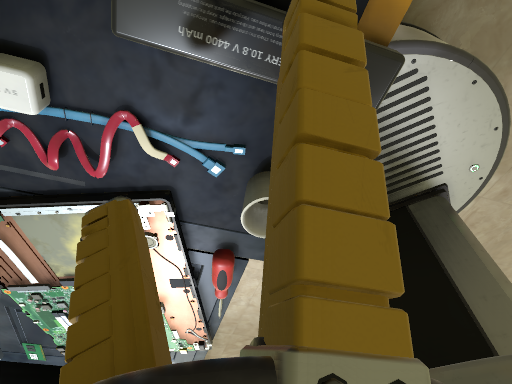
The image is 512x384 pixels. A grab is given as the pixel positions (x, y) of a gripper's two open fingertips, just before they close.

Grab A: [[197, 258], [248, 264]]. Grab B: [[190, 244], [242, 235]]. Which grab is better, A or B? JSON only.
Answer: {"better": "A", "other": "misses"}

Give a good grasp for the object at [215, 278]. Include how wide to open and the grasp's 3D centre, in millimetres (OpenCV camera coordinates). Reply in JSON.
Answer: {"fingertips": [[204, 270], [241, 271]], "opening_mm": 48, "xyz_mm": [-43, 103, 394]}

